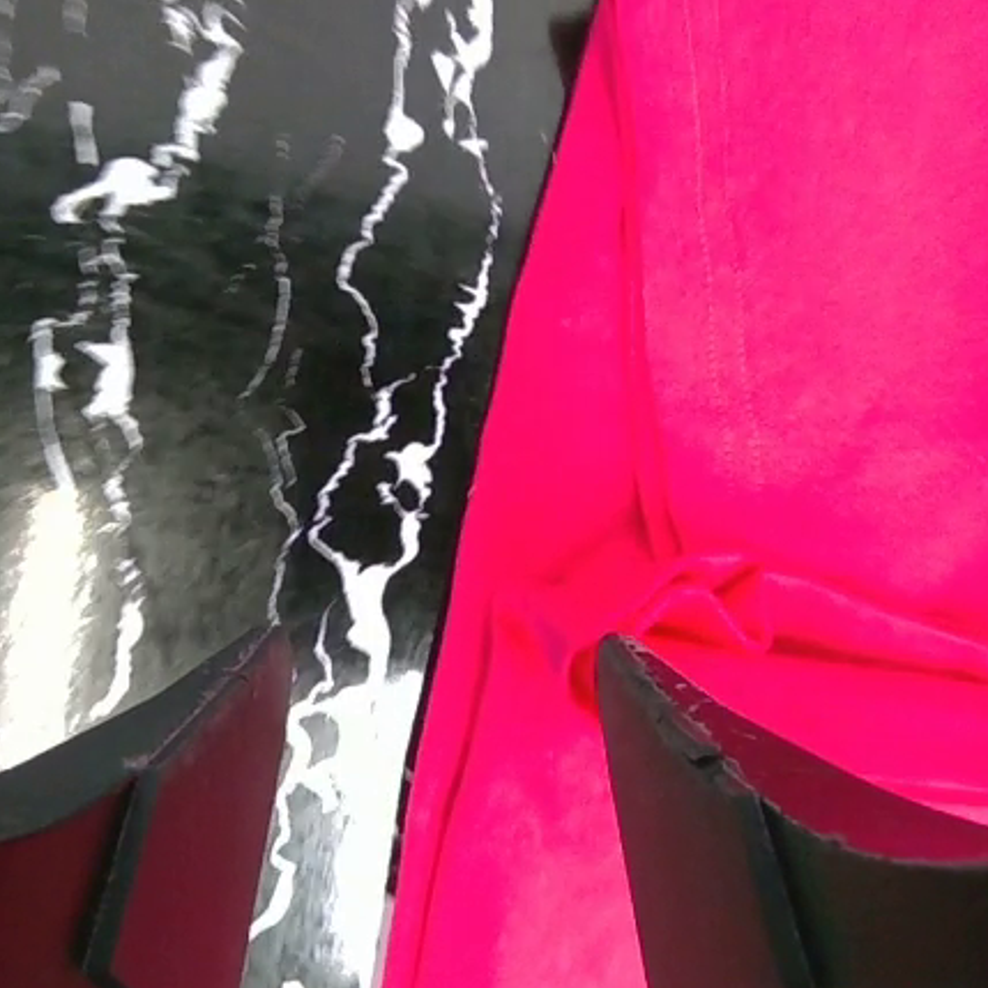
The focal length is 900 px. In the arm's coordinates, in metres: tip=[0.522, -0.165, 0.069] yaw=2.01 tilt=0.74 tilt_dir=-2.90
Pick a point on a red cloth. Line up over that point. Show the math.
Red cloth: at (837, 429)
Where the gripper would land: (401, 599)
Gap right in the picture ≈ 0.096 m
Gap up in the picture ≈ 0.040 m
Picture right, in the arm's axes = (cos(yaw), sin(yaw)) = (cos(2.01), sin(2.01)) = (-0.425, 0.905)
Picture up, in the arm's axes = (-sin(yaw), cos(yaw)) = (-0.905, -0.425)
Move = gap right × picture right + gap up × picture up = 0.096 × (-0.425, 0.905) + 0.040 × (-0.905, -0.425) = (-0.077, 0.070) m
New position = tip + move = (0.522, -0.165) + (-0.077, 0.070) = (0.445, -0.095) m
Distance to move = √((-0.077)² + 0.070²) = 0.104 m
Lined up before the move (within 0.02 m)? 0.104 ≥ 0.02, so no
